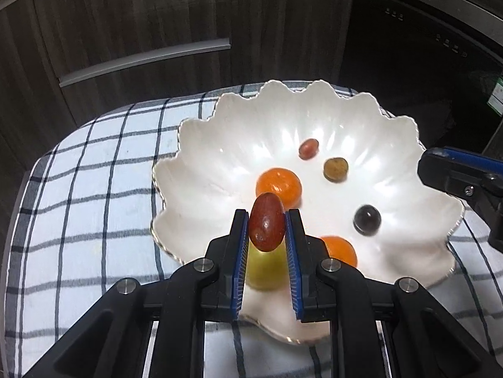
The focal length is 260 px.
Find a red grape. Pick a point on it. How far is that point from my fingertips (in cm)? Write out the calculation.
Where the fingertips would meet: at (265, 218), depth ≈ 13.1 cm
Red grape: at (266, 228), depth ≈ 11.3 cm
Ahead = object depth - fingertip depth = 11.3 - 13.1 = -1.8 cm
Right of the fingertips ≈ 0.1 cm
Down from the fingertips ≈ 0.0 cm
Distance = √(ahead² + right² + down²) = √((-1.8)² + 0.1² + 0.0²) = 1.8 cm
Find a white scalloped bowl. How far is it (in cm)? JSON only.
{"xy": [203, 177], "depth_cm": 25.9}
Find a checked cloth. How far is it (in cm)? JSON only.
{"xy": [103, 185], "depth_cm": 26.9}
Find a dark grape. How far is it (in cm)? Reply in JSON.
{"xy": [367, 221], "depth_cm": 22.3}
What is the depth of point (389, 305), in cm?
6.2
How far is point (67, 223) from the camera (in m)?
0.224
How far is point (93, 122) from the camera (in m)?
0.357
